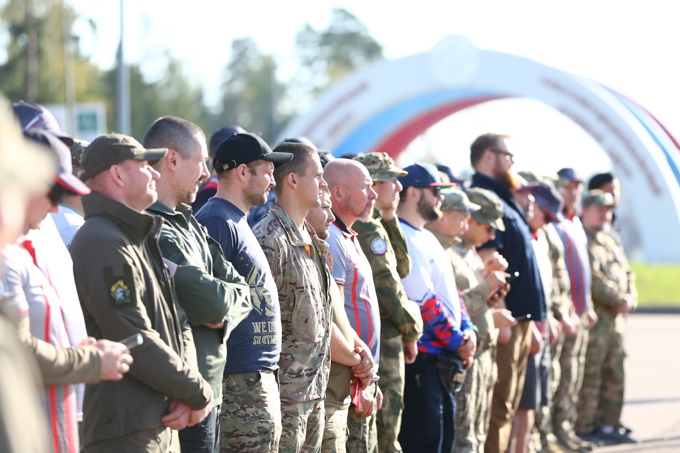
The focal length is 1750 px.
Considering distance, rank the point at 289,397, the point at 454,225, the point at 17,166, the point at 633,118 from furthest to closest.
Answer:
the point at 633,118, the point at 454,225, the point at 289,397, the point at 17,166

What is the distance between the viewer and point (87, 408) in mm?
6273

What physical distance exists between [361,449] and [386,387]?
641 mm

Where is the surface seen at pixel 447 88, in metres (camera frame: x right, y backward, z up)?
(2.81, -46.09, 3.64)

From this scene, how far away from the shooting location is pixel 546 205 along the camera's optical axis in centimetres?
1507

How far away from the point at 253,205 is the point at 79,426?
183 cm

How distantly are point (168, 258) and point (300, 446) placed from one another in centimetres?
161

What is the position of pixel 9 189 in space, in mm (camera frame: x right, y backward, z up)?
(-596, -3162, 67)

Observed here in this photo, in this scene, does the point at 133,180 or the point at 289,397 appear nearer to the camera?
the point at 133,180

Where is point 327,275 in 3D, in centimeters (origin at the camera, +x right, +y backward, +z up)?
(-6, -849, -24)

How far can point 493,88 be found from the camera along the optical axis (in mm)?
45250

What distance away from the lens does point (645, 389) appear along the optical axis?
813 inches

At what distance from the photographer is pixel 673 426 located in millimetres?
16859

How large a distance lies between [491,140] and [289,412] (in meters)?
6.35

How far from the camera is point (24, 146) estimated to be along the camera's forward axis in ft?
10.7

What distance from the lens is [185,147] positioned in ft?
23.7

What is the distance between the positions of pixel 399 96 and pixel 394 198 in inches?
1460

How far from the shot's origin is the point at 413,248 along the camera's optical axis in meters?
10.7

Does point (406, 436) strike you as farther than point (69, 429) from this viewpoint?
Yes

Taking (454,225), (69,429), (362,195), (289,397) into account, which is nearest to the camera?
(69,429)

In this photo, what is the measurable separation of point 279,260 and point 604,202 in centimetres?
964

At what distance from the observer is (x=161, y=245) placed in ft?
22.5
